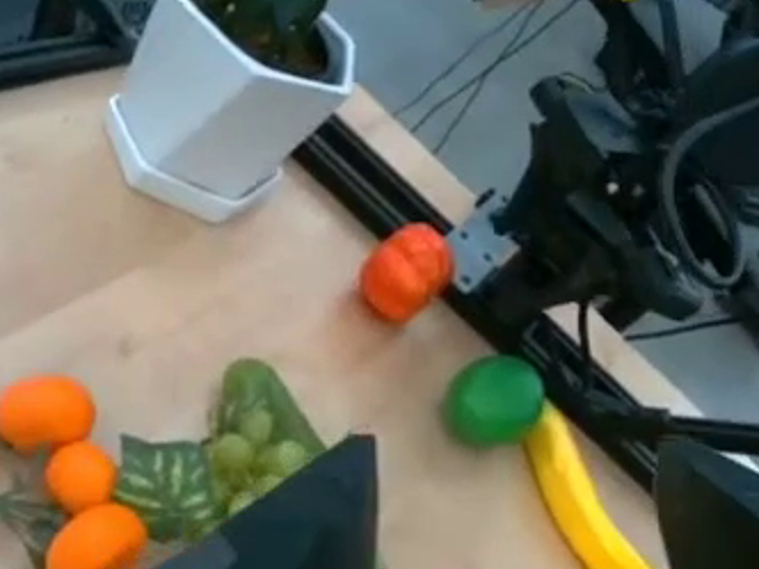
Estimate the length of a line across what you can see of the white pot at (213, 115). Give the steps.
Actual size ≈ 12.0 cm
Edge pixels: (137, 47), (309, 132)
Size in pixels = √((309 − 137)² + (132 − 47)²) = 192 px
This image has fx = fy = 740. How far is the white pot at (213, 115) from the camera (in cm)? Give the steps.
Distance = focal length × actual size ÷ size in pixels = 740 × 12.0 ÷ 192 = 46.2 cm
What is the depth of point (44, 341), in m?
0.415
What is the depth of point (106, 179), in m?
0.511
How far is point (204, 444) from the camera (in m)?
0.396
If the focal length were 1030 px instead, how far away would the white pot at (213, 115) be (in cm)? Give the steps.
Distance = focal length × actual size ÷ size in pixels = 1030 × 12.0 ÷ 192 = 64.4 cm
